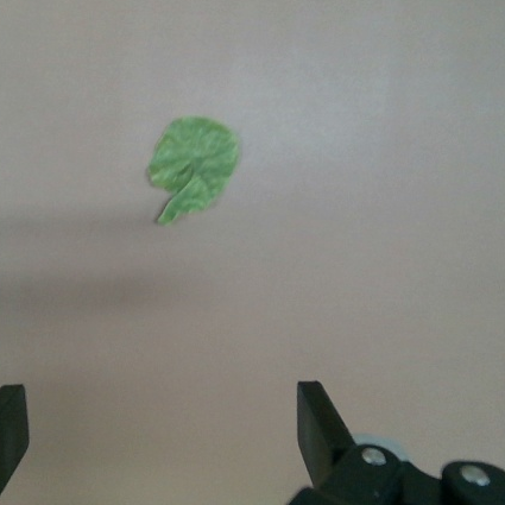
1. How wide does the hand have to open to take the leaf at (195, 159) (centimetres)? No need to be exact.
~10 cm
